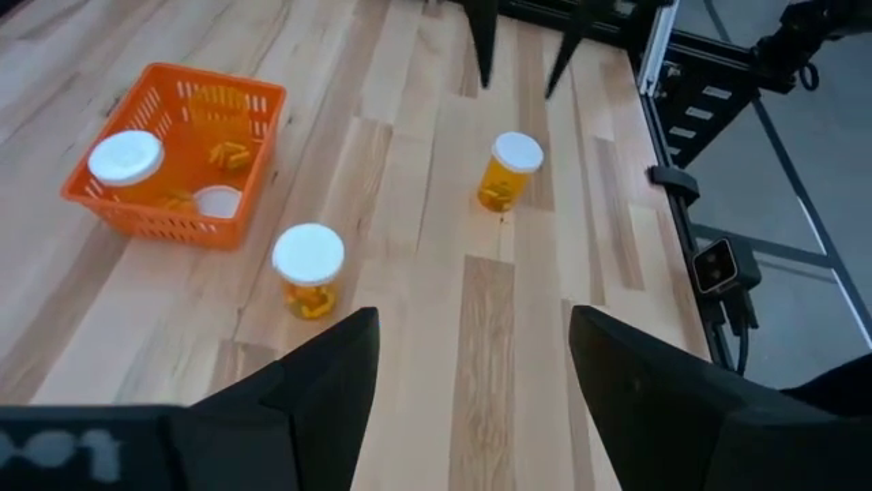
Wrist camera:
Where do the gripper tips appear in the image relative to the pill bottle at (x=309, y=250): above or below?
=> Below.
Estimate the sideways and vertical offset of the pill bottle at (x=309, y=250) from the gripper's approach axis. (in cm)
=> Left: 9.6 centimetres / down: 4.4 centimetres.
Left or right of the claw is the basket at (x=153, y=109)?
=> Left.
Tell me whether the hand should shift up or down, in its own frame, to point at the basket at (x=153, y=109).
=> Up.
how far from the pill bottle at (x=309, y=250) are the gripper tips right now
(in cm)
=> Around 20.4 centimetres.
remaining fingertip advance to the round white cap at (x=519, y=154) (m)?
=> Around 0.296 metres.
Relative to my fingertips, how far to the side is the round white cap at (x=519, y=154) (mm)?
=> Right: 59 millimetres.
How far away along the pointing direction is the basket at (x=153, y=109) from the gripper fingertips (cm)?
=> Around 28.6 centimetres.
